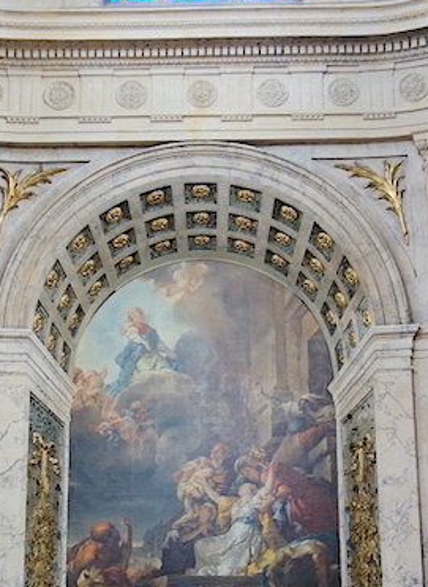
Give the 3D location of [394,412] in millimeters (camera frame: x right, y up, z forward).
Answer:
(2650, -1745, 18591)

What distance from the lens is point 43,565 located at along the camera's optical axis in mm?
19526

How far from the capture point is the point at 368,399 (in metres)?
19.5

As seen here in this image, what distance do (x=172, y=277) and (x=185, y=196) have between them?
83.8 inches

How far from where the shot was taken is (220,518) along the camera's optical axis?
20.7 metres

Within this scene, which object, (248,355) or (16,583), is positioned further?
(248,355)

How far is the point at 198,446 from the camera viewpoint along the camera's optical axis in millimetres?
21223

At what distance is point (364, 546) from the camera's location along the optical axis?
63.9 ft

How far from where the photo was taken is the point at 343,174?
65.7 ft

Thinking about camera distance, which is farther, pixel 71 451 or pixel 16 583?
pixel 71 451

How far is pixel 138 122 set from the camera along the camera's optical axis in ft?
66.5

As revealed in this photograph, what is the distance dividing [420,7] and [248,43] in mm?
2739

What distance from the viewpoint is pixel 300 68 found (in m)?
20.4

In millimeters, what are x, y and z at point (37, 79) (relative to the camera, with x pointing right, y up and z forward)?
(-2820, 3391, 20406)

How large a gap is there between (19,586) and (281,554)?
4.62 m

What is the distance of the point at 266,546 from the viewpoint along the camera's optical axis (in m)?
20.5

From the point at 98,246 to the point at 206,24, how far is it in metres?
3.93

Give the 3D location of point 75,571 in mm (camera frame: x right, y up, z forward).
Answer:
(-2267, -4532, 20465)

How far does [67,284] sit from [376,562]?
6.66 metres

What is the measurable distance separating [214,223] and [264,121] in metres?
2.18
